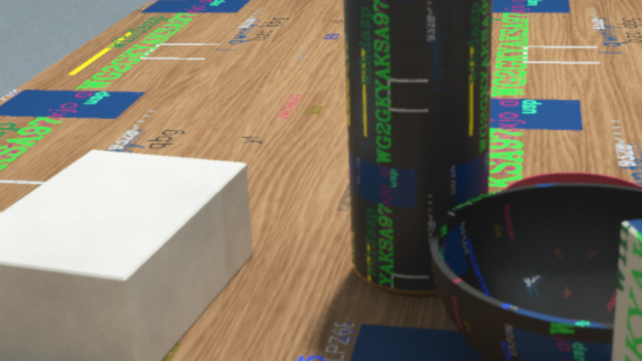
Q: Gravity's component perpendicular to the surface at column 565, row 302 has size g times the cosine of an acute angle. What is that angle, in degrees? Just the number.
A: 40
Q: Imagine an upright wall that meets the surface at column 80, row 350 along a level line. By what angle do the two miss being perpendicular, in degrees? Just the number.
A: 90
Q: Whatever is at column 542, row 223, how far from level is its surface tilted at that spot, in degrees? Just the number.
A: 72
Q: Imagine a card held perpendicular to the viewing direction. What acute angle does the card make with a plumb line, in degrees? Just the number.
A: 22
